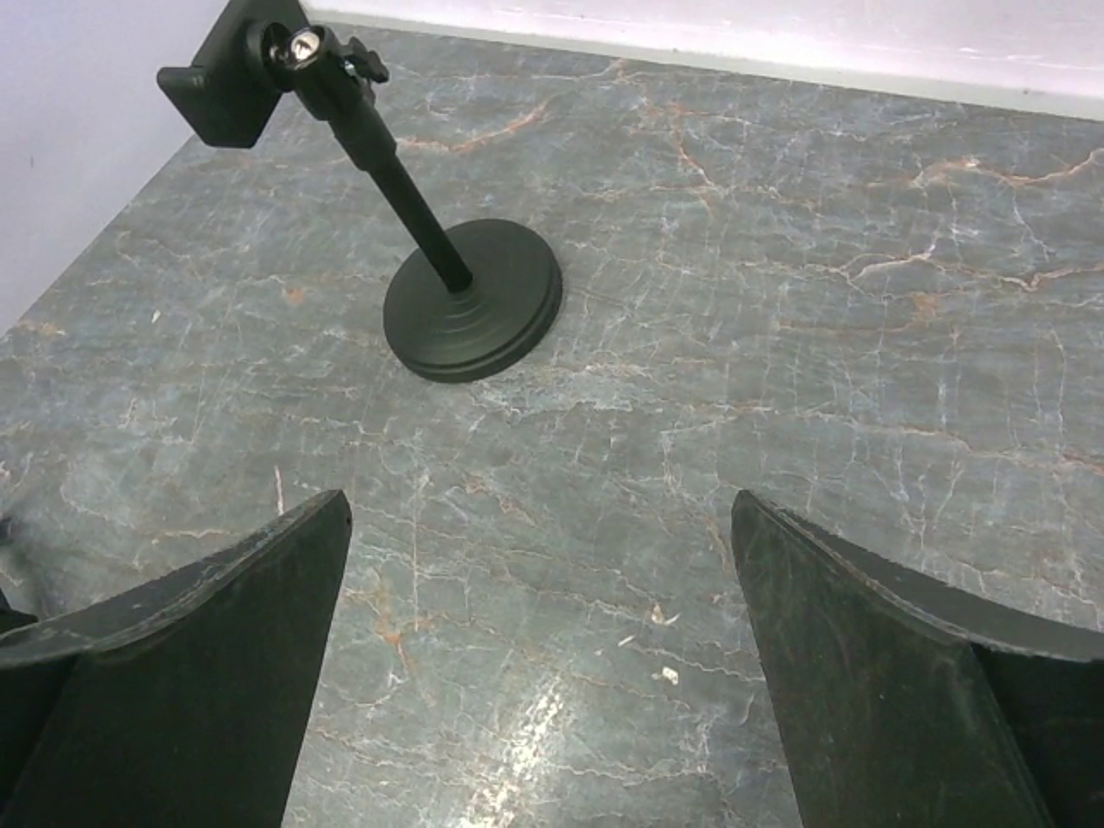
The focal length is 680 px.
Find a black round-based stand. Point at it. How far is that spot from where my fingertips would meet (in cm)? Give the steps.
Where the fingertips would meet: pixel (540, 509), depth: about 14.9 cm
Black round-based stand: pixel (466, 335), depth: about 38.1 cm
Forward = object depth - fingertip depth = 38.1 - 14.9 = 23.2 cm
Right of the fingertips: about -4.5 cm
Down from the fingertips: about -6.6 cm
Straight-line distance = sqrt(forward^2 + right^2 + down^2) = sqrt(23.2^2 + (-4.5)^2 + (-6.6)^2) = 24.5 cm
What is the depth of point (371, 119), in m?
0.291
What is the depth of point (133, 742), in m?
0.073
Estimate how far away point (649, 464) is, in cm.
32.9
